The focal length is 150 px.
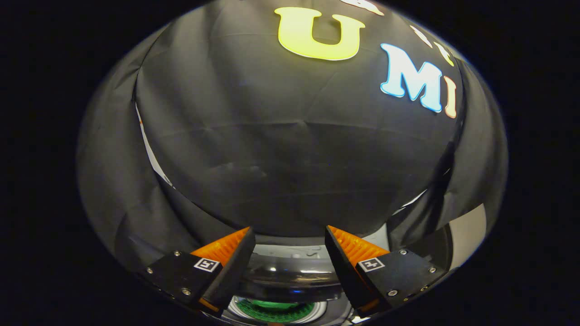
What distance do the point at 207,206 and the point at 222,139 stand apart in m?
0.416

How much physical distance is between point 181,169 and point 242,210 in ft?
1.212

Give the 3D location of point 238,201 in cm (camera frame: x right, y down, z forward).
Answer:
(-25.3, 17.2, 63.5)

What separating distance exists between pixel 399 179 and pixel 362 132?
41.9 cm

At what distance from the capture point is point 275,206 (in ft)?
2.274

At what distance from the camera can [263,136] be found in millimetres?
493

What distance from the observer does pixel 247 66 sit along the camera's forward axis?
325 millimetres

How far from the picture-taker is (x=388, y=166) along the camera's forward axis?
0.612 metres

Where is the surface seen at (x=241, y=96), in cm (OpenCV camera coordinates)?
(-16.1, -25.9, 38.8)

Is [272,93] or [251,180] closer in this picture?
[272,93]

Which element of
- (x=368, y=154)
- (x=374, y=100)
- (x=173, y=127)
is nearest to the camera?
(x=173, y=127)

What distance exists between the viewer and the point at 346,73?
14.88 inches

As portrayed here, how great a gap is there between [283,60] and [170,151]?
0.524 meters

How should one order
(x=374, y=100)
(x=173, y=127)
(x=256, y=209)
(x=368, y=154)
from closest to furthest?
(x=173, y=127) → (x=374, y=100) → (x=368, y=154) → (x=256, y=209)

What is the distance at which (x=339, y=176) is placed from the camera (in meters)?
0.639

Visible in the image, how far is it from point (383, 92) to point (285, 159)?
493mm

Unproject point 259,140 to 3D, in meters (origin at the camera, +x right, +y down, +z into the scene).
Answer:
(-0.115, -0.115, 0.496)

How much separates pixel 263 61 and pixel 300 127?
291 millimetres

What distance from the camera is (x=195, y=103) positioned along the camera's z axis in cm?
34.4

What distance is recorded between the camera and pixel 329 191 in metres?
0.679

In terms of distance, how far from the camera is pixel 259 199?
653 millimetres

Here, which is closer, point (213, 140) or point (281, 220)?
point (213, 140)
